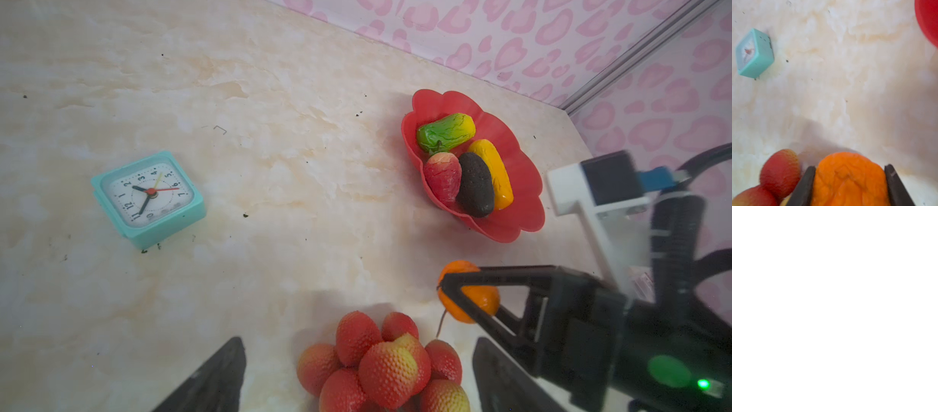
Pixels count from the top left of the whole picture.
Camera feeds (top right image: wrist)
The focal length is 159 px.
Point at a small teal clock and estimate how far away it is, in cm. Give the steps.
Pixel: (754, 53)
Edge pixels: (738, 71), (769, 38)
Size in the image = sqrt((769 - 738)^2 + (71 - 38)^2) = 45 px
True size ≈ 7.7 cm
Distance from the camera = focal length * true size / size in the image = 159 * 7.7 / 45 = 27.2 cm
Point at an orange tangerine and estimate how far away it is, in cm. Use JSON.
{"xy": [848, 190], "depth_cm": 7.2}
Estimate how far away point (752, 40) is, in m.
0.274
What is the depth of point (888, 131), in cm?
15.9
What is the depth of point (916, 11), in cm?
11.6
